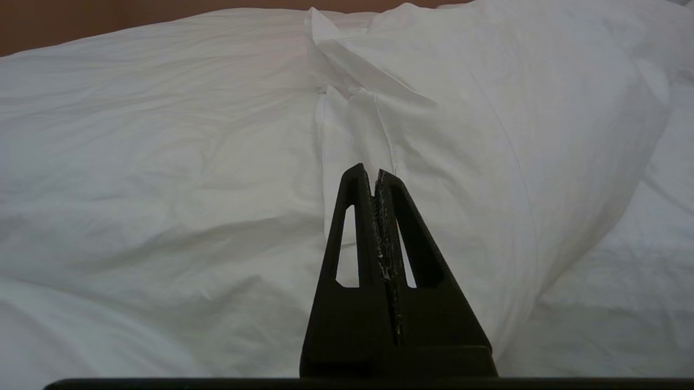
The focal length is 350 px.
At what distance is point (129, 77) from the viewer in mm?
653

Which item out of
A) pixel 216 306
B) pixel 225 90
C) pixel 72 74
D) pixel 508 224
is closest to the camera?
pixel 508 224

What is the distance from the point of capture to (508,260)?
0.939 feet

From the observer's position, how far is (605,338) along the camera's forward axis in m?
0.37

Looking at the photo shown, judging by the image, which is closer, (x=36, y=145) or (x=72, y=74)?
(x=36, y=145)

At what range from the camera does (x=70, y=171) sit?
0.39m

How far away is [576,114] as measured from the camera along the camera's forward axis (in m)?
0.34

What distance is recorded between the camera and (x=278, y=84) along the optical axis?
57.6cm

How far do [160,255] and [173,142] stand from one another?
0.14 m

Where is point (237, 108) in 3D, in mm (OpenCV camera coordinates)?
(-152, -124, 478)

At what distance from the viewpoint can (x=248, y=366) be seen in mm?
333

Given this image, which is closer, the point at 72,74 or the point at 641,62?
the point at 641,62

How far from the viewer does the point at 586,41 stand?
1.319ft

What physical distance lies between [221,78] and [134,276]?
15.60 inches

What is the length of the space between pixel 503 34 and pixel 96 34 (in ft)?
8.10

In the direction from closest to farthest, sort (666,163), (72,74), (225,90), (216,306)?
(216,306), (666,163), (225,90), (72,74)

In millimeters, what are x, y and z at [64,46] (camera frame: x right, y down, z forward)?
(-710, -382, 869)

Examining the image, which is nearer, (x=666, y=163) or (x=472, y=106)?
(x=472, y=106)

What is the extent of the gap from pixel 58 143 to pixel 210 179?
20.4 centimetres

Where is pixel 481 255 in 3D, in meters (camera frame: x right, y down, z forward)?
(0.108, 0.046, 0.285)

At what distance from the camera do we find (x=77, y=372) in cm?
34.5

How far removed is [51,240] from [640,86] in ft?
2.12

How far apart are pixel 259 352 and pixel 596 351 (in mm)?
358
